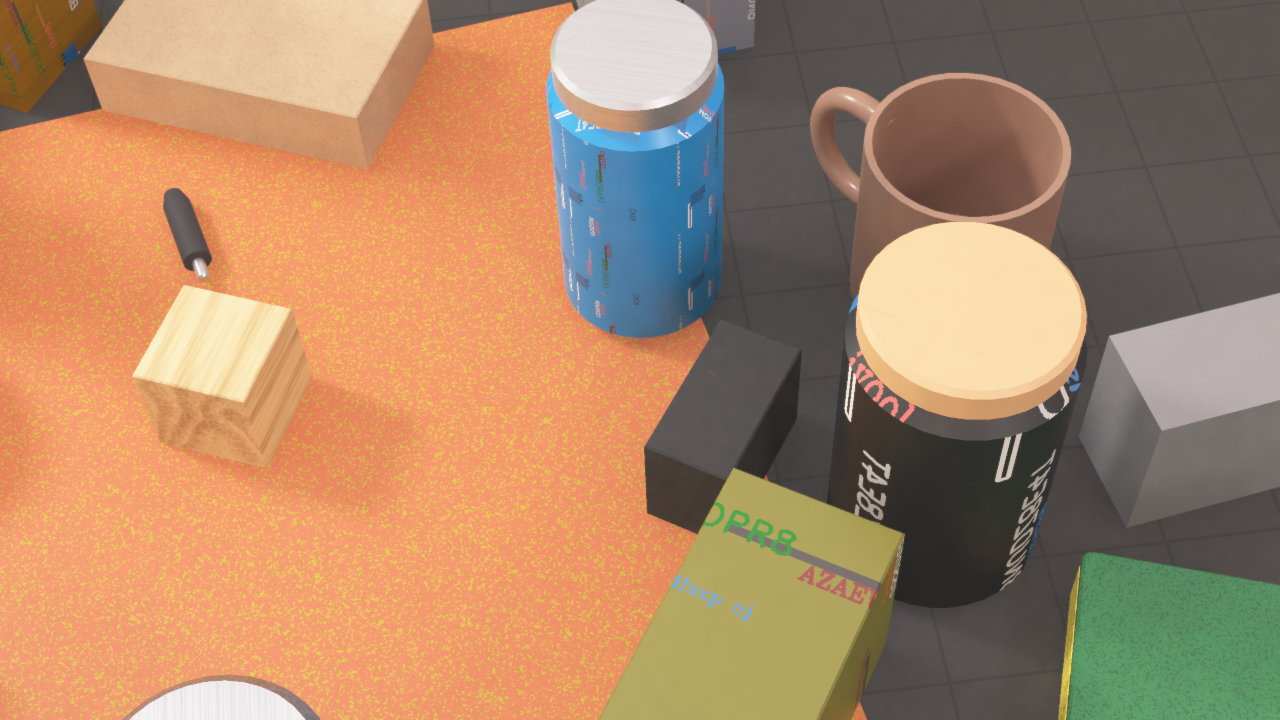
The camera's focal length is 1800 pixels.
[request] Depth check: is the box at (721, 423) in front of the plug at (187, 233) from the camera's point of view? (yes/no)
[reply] Yes.
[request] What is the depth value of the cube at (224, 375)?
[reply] The cube at (224, 375) sits 67.8 centimetres from the camera.
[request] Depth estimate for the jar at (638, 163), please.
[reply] The jar at (638, 163) lies at roughly 65.0 centimetres from the camera.
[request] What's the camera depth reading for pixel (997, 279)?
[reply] In this image, the depth of pixel (997, 279) is roughly 58.3 centimetres.
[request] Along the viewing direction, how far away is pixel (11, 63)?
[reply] From the viewpoint of this photo, pixel (11, 63) is 80.7 centimetres away.
